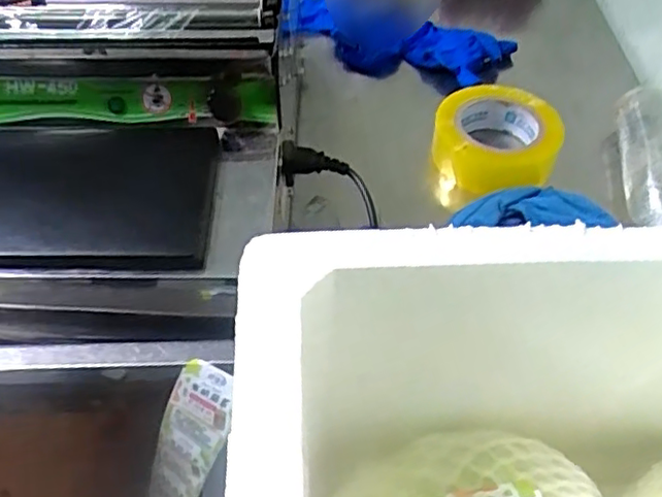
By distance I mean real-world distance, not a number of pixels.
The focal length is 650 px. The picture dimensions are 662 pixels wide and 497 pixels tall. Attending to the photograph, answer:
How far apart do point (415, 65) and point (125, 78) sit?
0.348 metres

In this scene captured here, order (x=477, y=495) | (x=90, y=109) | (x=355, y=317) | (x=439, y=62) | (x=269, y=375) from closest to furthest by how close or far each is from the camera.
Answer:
(x=269, y=375)
(x=355, y=317)
(x=477, y=495)
(x=90, y=109)
(x=439, y=62)

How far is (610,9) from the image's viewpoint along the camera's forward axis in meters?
0.823

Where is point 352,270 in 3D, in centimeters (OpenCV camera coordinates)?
(0.9, 1.0, 28.5)

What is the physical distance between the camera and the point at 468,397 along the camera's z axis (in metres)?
0.393

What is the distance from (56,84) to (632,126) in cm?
51.5

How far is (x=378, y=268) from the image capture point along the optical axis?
28.7 cm

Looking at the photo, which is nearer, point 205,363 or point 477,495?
point 477,495

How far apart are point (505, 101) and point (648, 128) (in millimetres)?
135

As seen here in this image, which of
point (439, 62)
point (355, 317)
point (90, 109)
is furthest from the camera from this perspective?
point (439, 62)

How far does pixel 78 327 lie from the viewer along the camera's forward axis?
51.9cm

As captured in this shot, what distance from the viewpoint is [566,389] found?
0.390 m

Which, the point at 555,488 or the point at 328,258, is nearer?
the point at 328,258

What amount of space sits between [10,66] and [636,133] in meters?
0.543

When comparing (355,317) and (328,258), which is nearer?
(328,258)

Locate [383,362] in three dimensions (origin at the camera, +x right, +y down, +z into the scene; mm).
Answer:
(28, 61, 351)

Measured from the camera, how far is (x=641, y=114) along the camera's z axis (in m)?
0.619

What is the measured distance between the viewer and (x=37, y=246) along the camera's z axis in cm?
45.2

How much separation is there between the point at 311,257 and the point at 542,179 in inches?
15.54

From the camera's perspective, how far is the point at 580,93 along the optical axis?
0.753 m

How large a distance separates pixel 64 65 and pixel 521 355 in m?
0.397

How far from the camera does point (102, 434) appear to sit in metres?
0.808

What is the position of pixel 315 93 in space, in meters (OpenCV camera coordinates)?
(-0.020, -0.195, 0.821)
